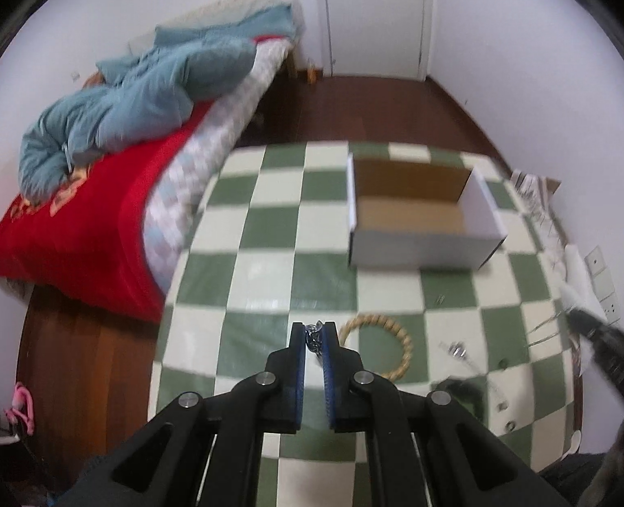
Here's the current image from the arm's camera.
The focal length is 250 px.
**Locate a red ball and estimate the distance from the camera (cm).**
not found

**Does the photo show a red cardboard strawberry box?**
no

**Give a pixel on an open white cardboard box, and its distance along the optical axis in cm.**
column 422, row 215, 32.8 cm

